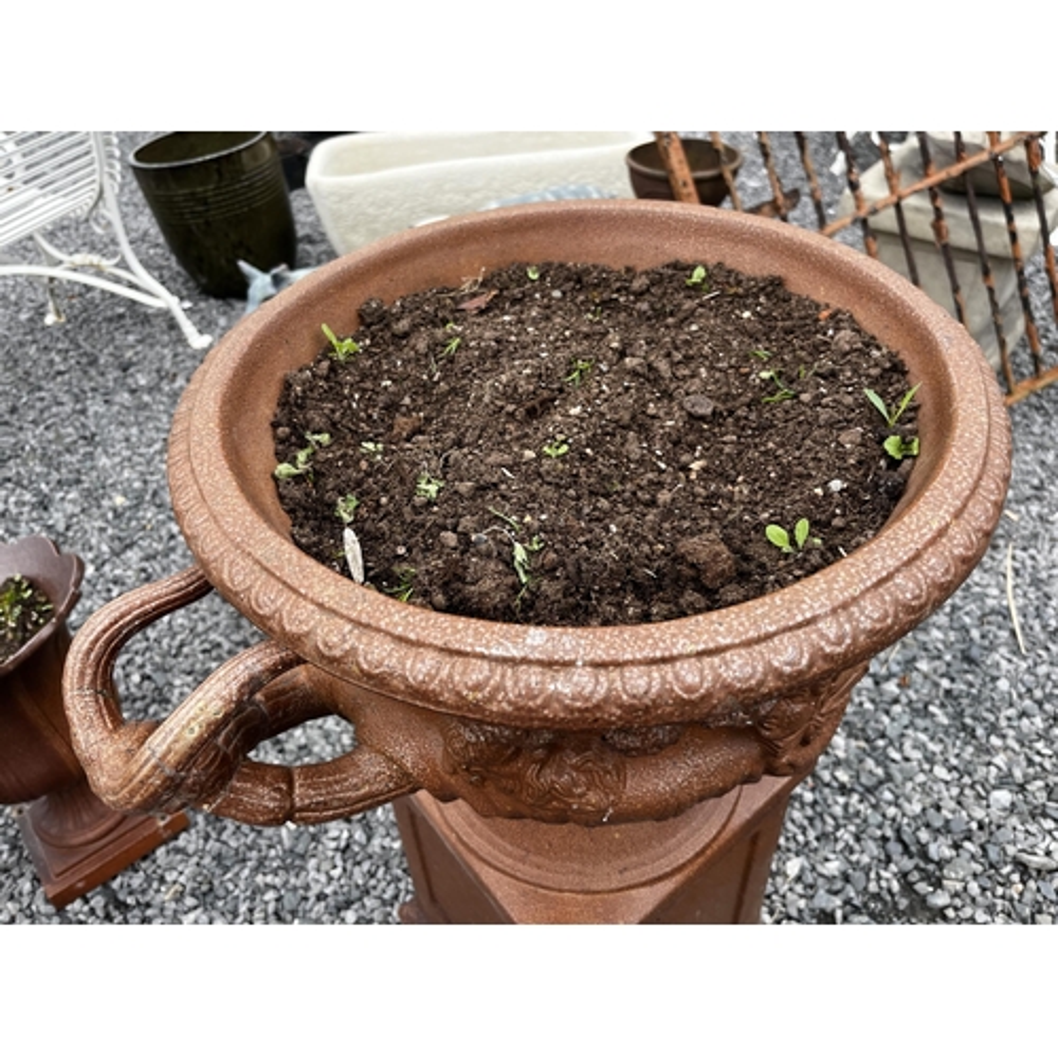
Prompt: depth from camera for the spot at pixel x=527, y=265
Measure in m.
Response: 1.12 m

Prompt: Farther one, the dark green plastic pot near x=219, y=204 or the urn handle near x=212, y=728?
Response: The dark green plastic pot

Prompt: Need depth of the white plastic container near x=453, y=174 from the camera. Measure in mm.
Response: 2197 mm

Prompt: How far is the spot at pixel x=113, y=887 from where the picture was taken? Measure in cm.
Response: 134 cm

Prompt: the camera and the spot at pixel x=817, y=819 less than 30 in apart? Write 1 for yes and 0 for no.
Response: 0

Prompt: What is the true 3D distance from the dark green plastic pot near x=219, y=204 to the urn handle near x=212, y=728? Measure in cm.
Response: 177 cm

